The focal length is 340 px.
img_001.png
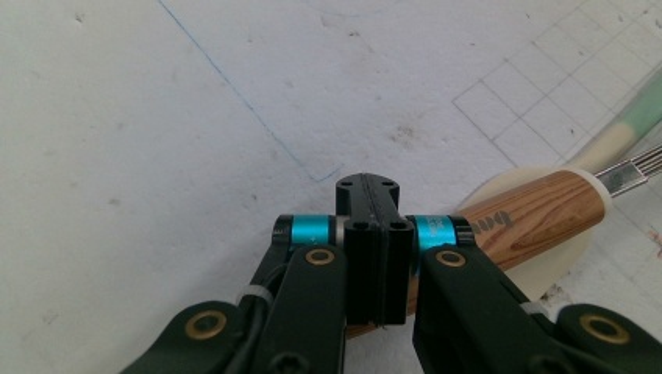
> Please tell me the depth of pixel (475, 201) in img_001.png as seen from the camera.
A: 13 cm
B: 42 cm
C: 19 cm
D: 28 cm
A
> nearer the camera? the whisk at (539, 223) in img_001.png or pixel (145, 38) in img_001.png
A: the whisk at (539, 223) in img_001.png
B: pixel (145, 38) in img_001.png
A
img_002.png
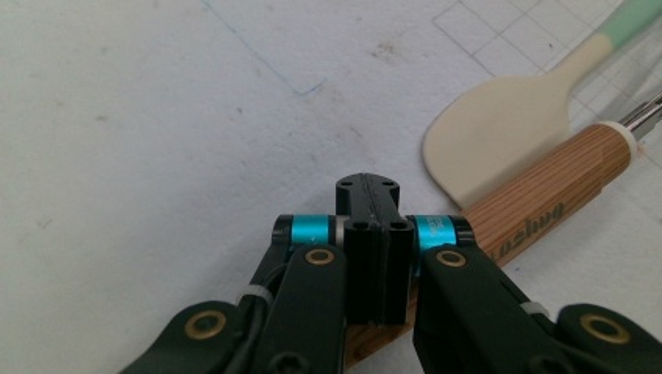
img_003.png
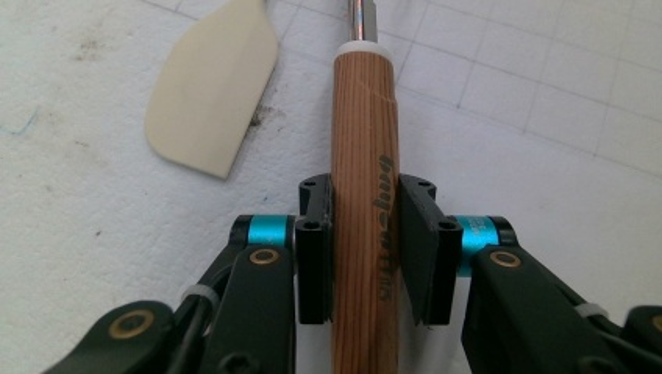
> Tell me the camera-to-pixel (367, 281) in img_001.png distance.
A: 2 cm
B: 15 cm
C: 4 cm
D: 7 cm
D
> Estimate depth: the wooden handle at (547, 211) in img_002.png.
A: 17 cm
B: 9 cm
B
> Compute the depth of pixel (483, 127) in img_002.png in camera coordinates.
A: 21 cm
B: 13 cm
B
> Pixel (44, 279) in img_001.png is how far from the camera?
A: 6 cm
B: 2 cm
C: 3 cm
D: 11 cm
D
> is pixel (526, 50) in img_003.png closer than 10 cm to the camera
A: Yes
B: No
B
